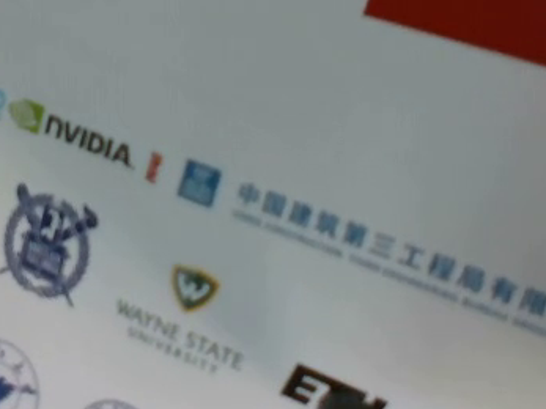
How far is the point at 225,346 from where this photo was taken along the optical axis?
0.136 metres

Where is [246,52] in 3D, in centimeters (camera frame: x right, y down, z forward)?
(-0.4, -2.1, 13.2)

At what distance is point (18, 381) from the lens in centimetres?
14.9

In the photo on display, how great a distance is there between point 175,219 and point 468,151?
0.042 m

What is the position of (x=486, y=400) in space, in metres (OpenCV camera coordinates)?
(0.027, 0.025, 0.127)

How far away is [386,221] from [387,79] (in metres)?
0.019

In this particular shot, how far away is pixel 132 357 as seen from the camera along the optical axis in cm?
14.1

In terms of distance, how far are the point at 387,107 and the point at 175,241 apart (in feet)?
0.117

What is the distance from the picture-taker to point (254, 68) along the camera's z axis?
132mm

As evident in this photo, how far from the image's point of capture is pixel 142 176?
139 millimetres

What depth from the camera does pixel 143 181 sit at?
5.46 inches

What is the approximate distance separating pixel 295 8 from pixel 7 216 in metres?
0.057

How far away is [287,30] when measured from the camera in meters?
0.130

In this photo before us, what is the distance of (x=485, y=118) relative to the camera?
12.3 centimetres

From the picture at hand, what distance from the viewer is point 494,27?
0.400 ft

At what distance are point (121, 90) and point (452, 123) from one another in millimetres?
48

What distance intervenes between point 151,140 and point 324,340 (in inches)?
1.49

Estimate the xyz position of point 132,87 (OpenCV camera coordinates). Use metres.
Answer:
(-0.020, -0.017, 0.139)
